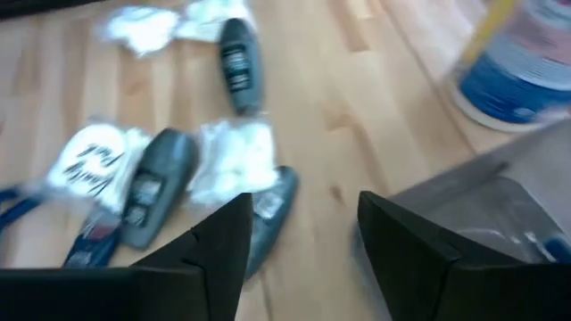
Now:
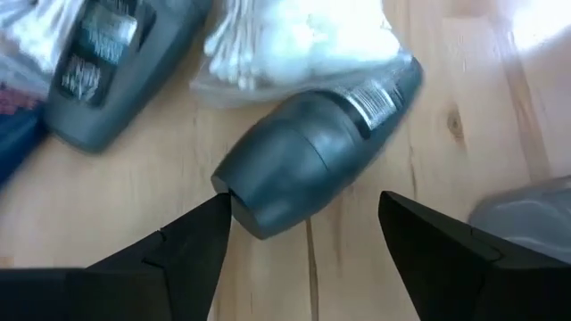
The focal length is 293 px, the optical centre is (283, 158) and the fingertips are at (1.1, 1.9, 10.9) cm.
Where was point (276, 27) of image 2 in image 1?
[220, 174]
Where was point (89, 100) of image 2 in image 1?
[139, 224]
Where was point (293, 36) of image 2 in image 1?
[227, 178]
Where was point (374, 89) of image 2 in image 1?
[269, 198]
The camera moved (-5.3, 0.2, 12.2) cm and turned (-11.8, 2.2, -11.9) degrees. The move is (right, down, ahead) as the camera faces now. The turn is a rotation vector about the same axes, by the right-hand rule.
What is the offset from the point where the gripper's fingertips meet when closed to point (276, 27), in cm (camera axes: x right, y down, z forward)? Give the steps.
Same point in image 1: (220, 174)
Lens distortion: small
Without the rotation = (220, 174) rotated by (11.8, -2.2, 11.9) degrees = (212, 99)
Disparity in y = 99 - 27 = 72 px
Pixels from centre = 99 - 158 = -59 px
Depth = (focal length * move down - pixels from centre * move ahead) / disparity = (293 * 0.2 - (-59) * 12.2) / 72 = (58.6 - (-719.8)) / 72 = 778.4 / 72 = 10.8 cm
Right of the camera = (x - centre x) * depth / focal length = (276 - 283) * 10.8 / 293 = -0.3 cm
Down from the camera = (y - centre y) * depth / focal length = (27 - 158) * 10.8 / 293 = -4.8 cm
Offset = (right, down, depth) - fingertips = (-0.3, -4.8, 10.8) - (1.1, 1.9, 10.9) = (-1.4, -6.7, -0.1) cm
If I closed now, would that point be between the fingertips? no
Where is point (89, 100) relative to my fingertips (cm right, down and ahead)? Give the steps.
Same point in image 1: (139, 224)
Lens distortion: small
Without the rotation = (139, 224) rotated by (11.8, -2.2, 11.9) degrees = (123, 131)
Disparity in x = 123 - 89 = 34 px
Pixels from centre = 123 - 283 = -160 px
Depth = (focal length * move right - pixels from centre * move ahead) / disparity = (293 * (-5.3) - (-160) * 12.2) / 34 = (-1552.9 - (-1952)) / 34 = 399.1 / 34 = 11.7 cm
Right of the camera = (x - centre x) * depth / focal length = (89 - 283) * 11.7 / 293 = -7.7 cm
Down from the camera = (y - centre y) * depth / focal length = (100 - 158) * 11.7 / 293 = -2.3 cm
Offset = (right, down, depth) - fingertips = (-7.7, -2.3, 11.7) - (1.1, 1.9, 10.9) = (-8.8, -4.2, 0.8) cm
If I closed now, would that point be between the fingertips? no
